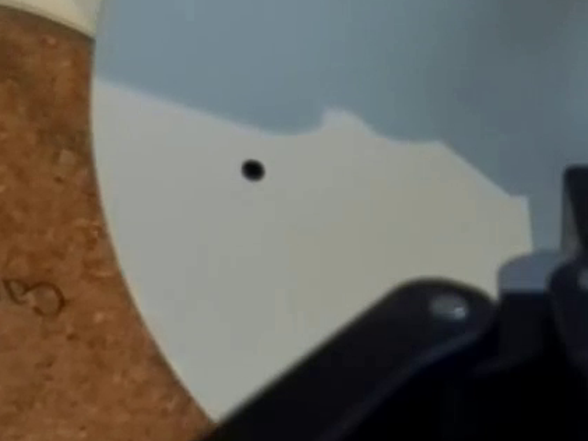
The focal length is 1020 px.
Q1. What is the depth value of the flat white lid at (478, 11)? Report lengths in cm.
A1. roughly 18.1 cm

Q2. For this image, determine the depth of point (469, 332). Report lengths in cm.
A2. roughly 11.6 cm

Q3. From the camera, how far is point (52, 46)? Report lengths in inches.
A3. roughly 12.3 in

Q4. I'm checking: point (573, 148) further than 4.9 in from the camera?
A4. yes

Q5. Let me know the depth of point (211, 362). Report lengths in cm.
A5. roughly 21.8 cm

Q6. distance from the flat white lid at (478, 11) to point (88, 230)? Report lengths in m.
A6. roughly 0.187 m

